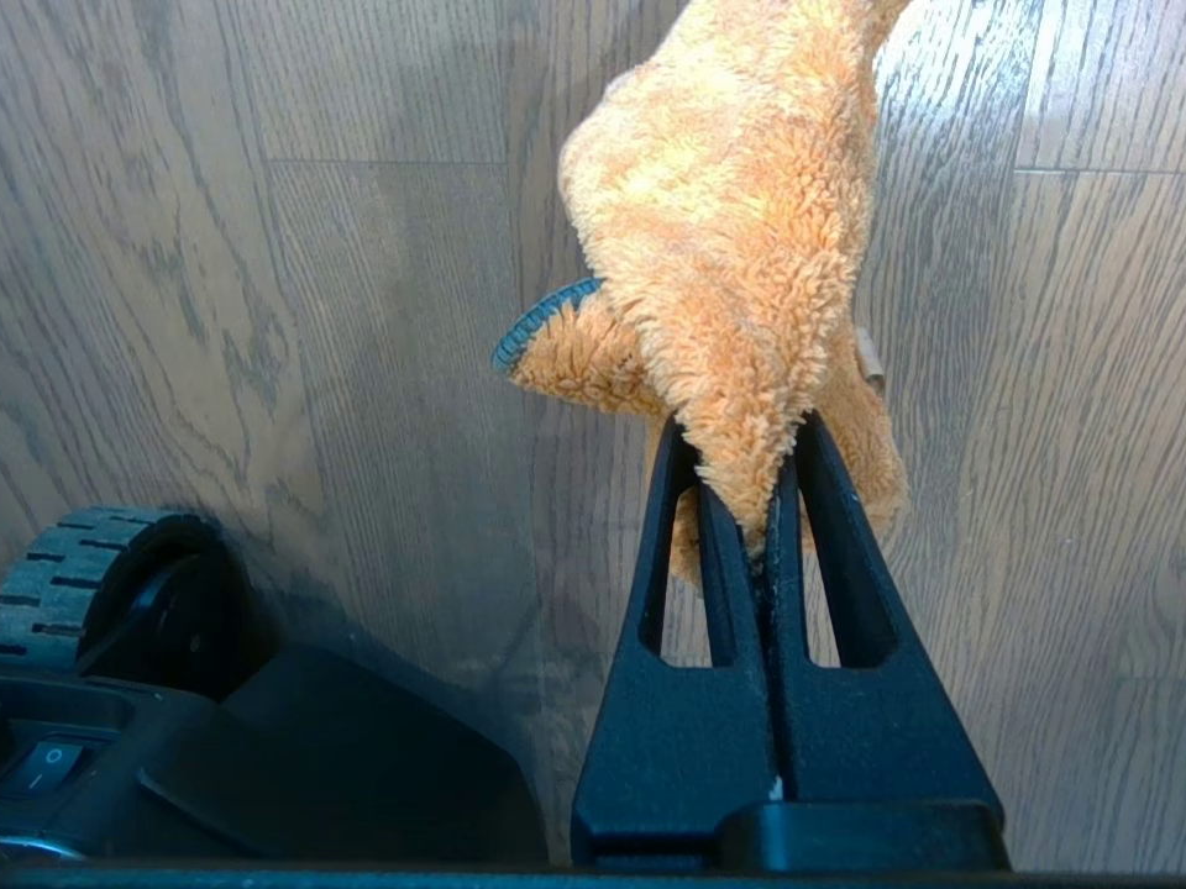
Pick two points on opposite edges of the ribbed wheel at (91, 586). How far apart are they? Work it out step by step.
Real size ≈ 6.0 cm
Edge pixels: (45, 531), (118, 618)
Size in pixels = √((118 − 45)² + (618 − 531)²) = 114 px
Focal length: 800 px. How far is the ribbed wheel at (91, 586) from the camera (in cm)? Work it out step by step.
Depth = focal length × real size / size in pixels = 800 × 6.0 / 114 = 42.1 cm
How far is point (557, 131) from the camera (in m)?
0.385
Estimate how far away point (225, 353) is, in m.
0.446
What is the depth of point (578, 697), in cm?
52.8
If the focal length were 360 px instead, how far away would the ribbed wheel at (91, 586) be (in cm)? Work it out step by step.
Depth = focal length × real size / size in pixels = 360 × 6.0 / 114 = 18.9 cm
